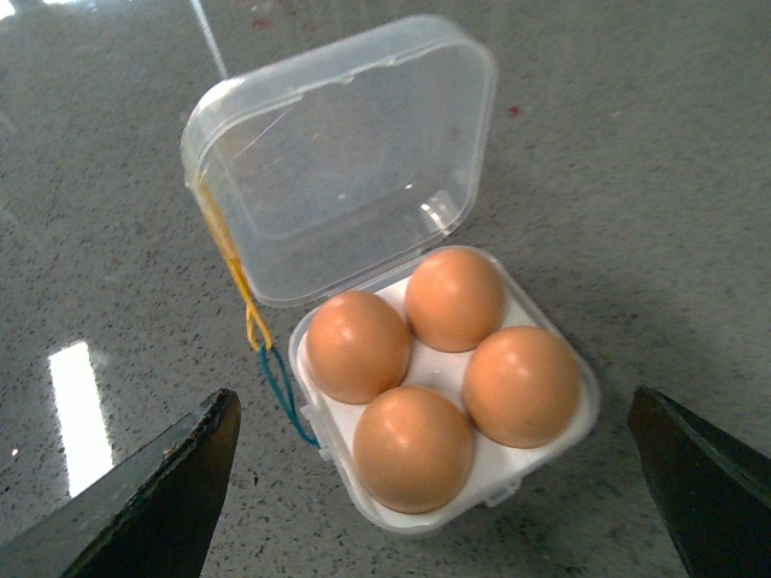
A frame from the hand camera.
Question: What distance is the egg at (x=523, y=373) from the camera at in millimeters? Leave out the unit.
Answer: 161

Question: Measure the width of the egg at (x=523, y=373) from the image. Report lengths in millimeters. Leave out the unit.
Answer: 39

